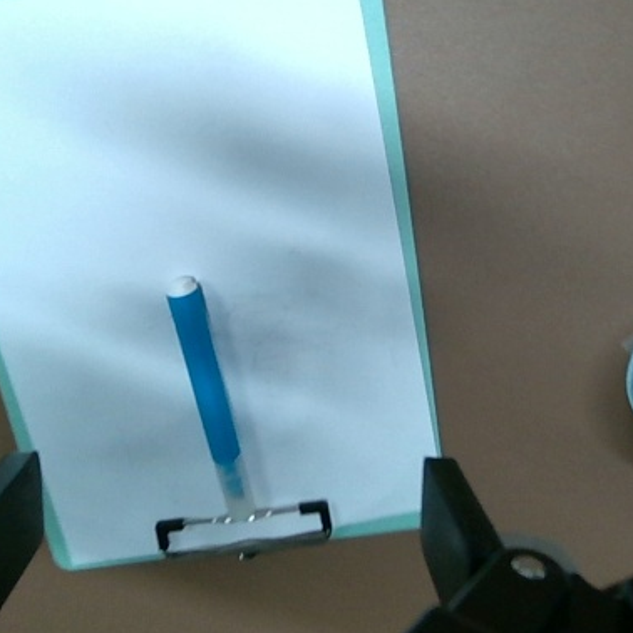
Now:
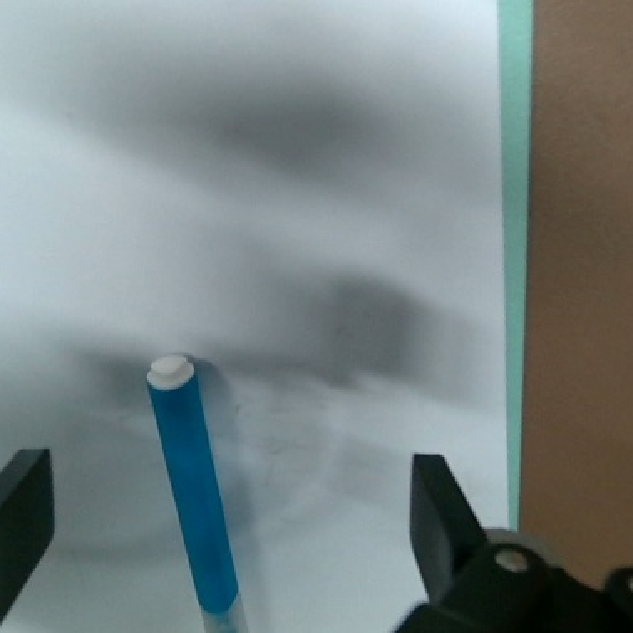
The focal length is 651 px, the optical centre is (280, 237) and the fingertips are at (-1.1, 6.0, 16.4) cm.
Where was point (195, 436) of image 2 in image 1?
[201, 331]
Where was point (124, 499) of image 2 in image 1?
[156, 393]
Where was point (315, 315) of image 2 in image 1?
[275, 251]
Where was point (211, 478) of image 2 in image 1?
[214, 361]
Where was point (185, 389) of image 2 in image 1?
[192, 296]
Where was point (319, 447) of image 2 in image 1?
[286, 338]
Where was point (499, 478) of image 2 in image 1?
[414, 353]
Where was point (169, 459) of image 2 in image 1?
[185, 351]
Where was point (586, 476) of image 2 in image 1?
[475, 348]
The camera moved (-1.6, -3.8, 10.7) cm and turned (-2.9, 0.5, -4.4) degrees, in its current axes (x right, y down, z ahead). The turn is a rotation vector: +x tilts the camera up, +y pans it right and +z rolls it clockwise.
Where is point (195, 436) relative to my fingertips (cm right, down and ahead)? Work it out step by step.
Same point in image 1: (201, 331)
Lens distortion: small
Corrected for the turn = (201, 331) rotated by (2.9, -0.5, 4.4) degrees = (190, 291)
Parallax in y = 291 - 436 = -145 px
Pixels from centre = 291 - 237 = 54 px
Depth = (focal length · move down - pixels from centre · move ahead) / parallax = (651 · (-3.8) - 54 · 10.7) / (-145) = (-2473.8 - 577.8) / (-145) = -3051.6 / (-145) = 21.0 cm
Right of the camera = (x - centre x) · depth / focal length = (195 - 280) · 21.0 / 651 = -2.7 cm
Down from the camera = (y - centre y) · depth / focal length = (436 - 237) · 21.0 / 651 = 6.4 cm
Offset = (right, down, depth) - fingertips = (-2.7, 6.4, 21.0) - (-1.1, 6.0, 16.4) = (-1.6, 0.4, 4.6) cm
Between the fingers? no
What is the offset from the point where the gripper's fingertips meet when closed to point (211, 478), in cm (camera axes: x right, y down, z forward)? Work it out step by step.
Same point in image 1: (214, 361)
Lens distortion: small
Corrected for the turn = (214, 361) rotated by (2.9, -0.5, 4.4) degrees = (201, 322)
Parallax in y = 322 - 478 = -156 px
Pixels from centre = 322 - 237 = 85 px
Depth = (focal length · move down - pixels from centre · move ahead) / parallax = (651 · (-3.8) - 85 · 10.7) / (-156) = (-2473.8 - 909.5) / (-156) = -3383.3 / (-156) = 21.7 cm
Right of the camera = (x - centre x) · depth / focal length = (211 - 280) · 21.7 / 651 = -2.3 cm
Down from the camera = (y - centre y) · depth / focal length = (478 - 237) · 21.7 / 651 = 8.0 cm
Offset = (right, down, depth) - fingertips = (-2.3, 8.0, 21.7) - (-1.1, 6.0, 16.4) = (-1.2, 2.0, 5.3) cm
Between the fingers? no
